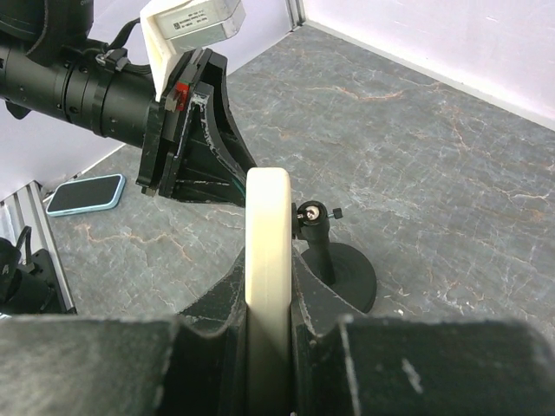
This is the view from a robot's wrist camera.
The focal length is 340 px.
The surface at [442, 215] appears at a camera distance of 45.1 centimetres.
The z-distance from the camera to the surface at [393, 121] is 56.3 centimetres.
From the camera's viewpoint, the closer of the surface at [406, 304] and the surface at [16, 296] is the surface at [406, 304].
